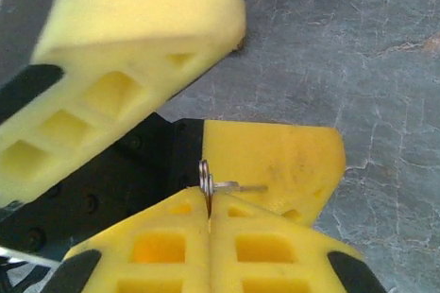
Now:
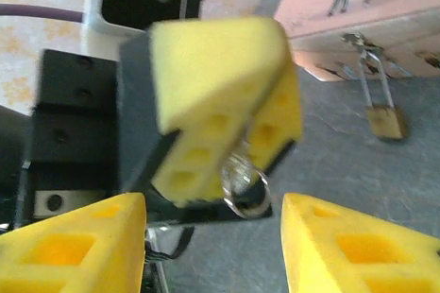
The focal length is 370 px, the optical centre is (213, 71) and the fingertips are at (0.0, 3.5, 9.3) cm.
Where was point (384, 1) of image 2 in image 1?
out of view
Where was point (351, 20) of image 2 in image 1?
out of view
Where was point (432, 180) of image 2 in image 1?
[267, 93]
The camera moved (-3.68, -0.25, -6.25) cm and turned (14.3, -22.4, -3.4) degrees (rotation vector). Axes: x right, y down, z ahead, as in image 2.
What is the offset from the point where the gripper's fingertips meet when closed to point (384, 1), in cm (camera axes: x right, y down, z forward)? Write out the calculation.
Same point in image 1: out of view, so can't triangulate
Depth by eye ≈ 27.2 cm
Right of the camera = (x − centre x) × depth / focal length = (384 − 213) × 27.2 / 370 = 12.6 cm
Down from the camera = (y − centre y) × depth / focal length = (1 − 71) × 27.2 / 370 = -5.1 cm
Offset = (right, down, depth) − fingertips = (12.6, -5.1, 27.2) − (0.0, 3.5, 9.3) = (12.6, -8.6, 17.9) cm
Is that point where the fingertips would close? no
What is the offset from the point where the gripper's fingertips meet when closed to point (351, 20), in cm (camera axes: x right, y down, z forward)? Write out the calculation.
Same point in image 1: out of view, so can't triangulate
Depth by eye ≈ 29.4 cm
Right of the camera = (x − centre x) × depth / focal length = (351 − 213) × 29.4 / 370 = 11.0 cm
Down from the camera = (y − centre y) × depth / focal length = (20 − 71) × 29.4 / 370 = -4.1 cm
Offset = (right, down, depth) − fingertips = (11.0, -4.1, 29.4) − (0.0, 3.5, 9.3) = (11.0, -7.6, 20.1) cm
Is that point where the fingertips would close? no
